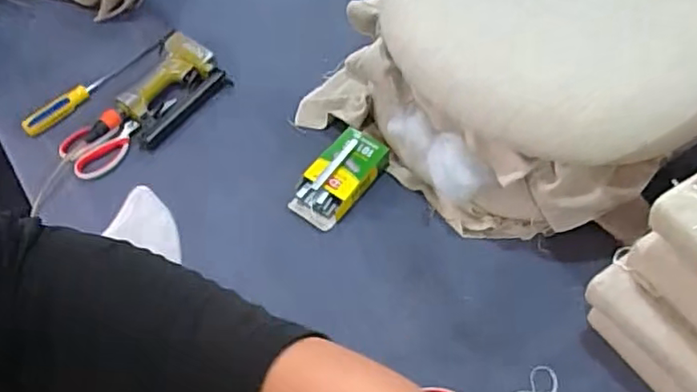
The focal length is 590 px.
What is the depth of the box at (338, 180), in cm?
85.2
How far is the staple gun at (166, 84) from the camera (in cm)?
94.8
